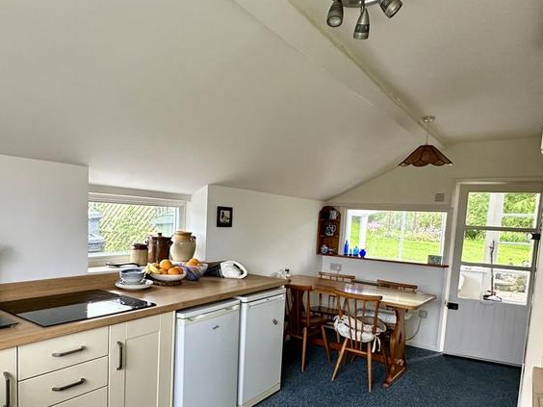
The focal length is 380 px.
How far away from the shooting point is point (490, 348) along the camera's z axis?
395 cm

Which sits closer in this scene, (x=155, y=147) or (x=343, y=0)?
(x=343, y=0)

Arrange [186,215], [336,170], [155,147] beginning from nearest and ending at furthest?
[155,147]
[186,215]
[336,170]

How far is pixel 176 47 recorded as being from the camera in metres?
1.73

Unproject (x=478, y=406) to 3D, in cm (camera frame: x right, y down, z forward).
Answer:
(158, 160, 293)

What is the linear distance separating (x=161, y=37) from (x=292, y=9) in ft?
1.78

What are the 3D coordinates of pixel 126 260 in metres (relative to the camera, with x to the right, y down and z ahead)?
(-1.14, 0.45, 2.79)

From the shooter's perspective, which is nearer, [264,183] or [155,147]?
[155,147]

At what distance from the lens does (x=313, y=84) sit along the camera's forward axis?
238cm

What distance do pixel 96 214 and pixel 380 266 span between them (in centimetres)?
328

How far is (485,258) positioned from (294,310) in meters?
2.04

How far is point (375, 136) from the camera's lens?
11.5ft

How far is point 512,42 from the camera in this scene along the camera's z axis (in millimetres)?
2053

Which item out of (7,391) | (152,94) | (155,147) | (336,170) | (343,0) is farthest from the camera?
(336,170)

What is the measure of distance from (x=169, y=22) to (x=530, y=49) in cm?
174

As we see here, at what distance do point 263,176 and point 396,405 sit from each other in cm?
213

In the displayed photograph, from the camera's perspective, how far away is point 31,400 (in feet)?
4.25

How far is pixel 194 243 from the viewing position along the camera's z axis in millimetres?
2955

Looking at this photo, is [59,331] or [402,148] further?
[402,148]

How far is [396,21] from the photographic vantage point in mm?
1872

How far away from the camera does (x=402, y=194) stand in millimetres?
4520

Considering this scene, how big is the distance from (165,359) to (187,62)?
148cm

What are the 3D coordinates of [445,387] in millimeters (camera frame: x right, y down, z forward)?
(1475, 1613, 3254)
